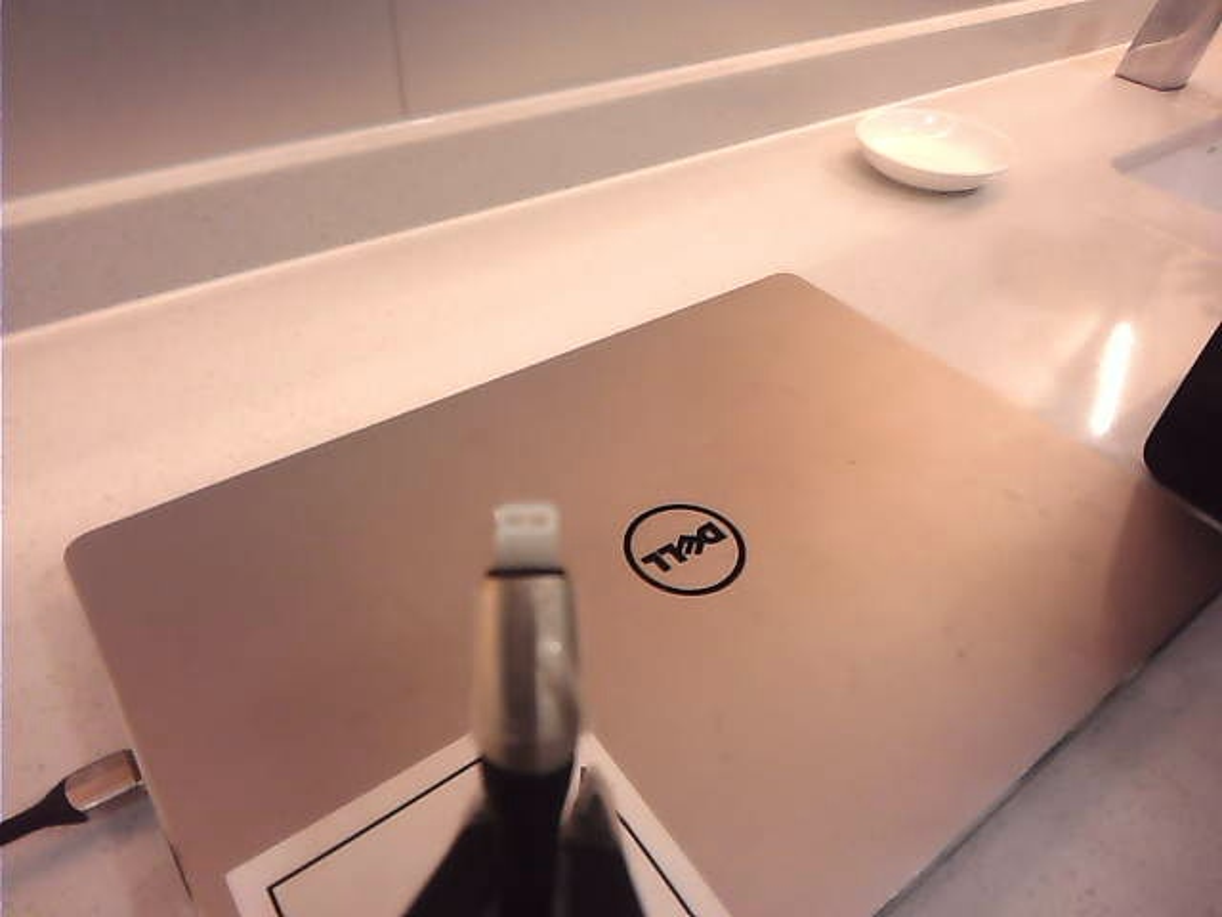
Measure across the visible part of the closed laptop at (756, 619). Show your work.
Actual size ≈ 32.8 cm
Endpoints: (173, 838), (1138, 477)
Size in the image = √((1138 - 173)² + (838 - 477)²) = 1030 px
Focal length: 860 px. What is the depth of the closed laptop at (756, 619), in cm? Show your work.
Depth = focal length · actual size / size in the image = 860 · 32.8 / 1030 = 27.4 cm
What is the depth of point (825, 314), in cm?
39.6
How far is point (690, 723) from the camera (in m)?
0.236
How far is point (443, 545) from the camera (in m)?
0.279
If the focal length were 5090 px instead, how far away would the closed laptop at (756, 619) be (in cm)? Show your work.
Depth = focal length · actual size / size in the image = 5090 · 32.8 / 1030 = 162.1 cm
